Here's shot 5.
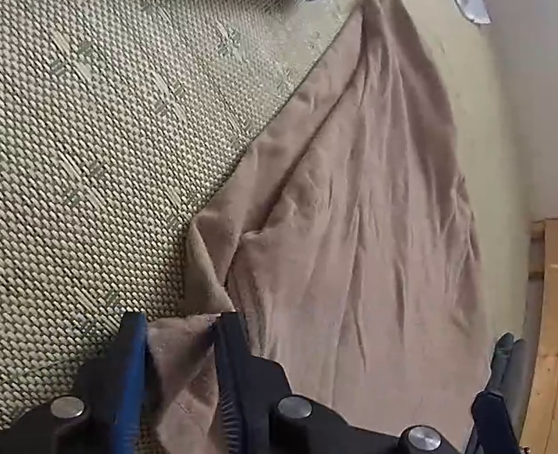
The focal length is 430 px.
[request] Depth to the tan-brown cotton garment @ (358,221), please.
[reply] approximately 23.3 cm
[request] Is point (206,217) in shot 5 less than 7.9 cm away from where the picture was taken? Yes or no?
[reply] no
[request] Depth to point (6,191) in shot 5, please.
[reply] approximately 9.6 cm
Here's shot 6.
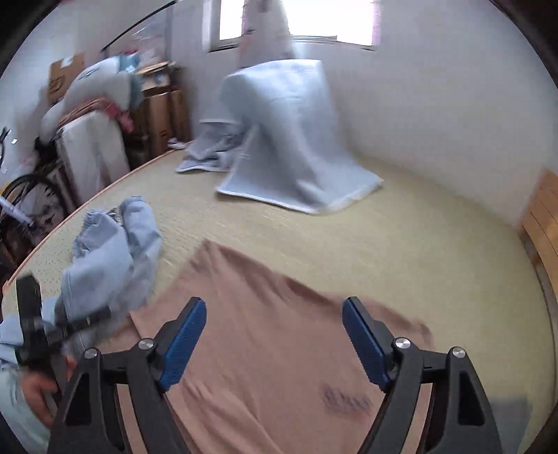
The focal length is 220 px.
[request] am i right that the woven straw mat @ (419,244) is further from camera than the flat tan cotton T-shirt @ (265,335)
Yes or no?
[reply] yes
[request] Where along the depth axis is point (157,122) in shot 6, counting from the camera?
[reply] approximately 102.5 cm
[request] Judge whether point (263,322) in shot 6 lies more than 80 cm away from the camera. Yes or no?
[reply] no
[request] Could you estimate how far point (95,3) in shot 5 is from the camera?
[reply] approximately 11.7 cm
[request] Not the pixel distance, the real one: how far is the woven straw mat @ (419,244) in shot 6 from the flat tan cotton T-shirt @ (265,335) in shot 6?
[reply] approximately 43.7 cm
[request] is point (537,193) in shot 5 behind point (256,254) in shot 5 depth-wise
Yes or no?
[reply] yes
